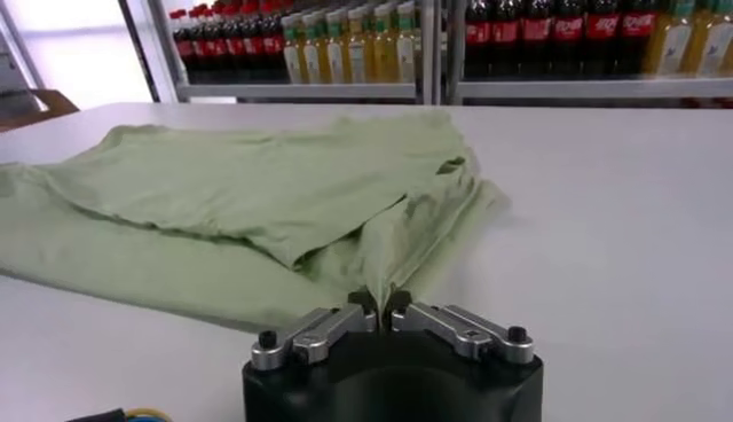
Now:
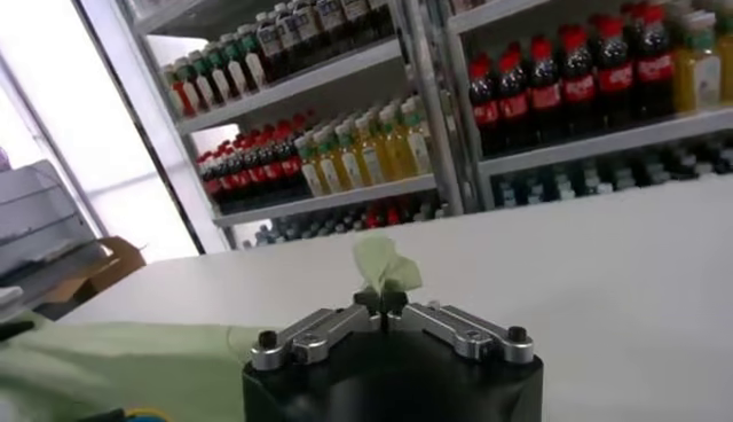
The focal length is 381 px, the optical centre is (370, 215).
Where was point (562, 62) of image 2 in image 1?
[559, 0]
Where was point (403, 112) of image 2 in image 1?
[399, 13]
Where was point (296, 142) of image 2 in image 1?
[282, 20]
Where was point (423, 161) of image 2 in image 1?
[407, 69]
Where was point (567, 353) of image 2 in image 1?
[509, 194]
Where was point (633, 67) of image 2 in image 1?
[619, 19]
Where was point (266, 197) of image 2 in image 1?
[240, 74]
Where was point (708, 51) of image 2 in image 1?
[684, 20]
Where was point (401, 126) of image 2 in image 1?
[393, 28]
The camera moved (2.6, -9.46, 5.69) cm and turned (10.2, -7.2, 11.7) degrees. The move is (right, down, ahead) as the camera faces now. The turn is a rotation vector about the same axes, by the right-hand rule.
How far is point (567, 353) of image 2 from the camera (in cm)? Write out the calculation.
Match in image 1: (509, 194)
Lens distortion: small
Corrected for the turn = (509, 194) rotated by (-10.2, 7.2, -11.7) degrees = (565, 228)
Shift in y = 228 − 353 = -125 px
Pixels from centre = 228 − 215 = 13 px
Depth = (focal length × move down − pixels from centre × move ahead) ÷ shift = (381 × (-9.46) − 13 × 5.69) ÷ (-125) = (-3604.26 − 73.97) ÷ (-125) = -3678.23 ÷ (-125) = 29.4 cm
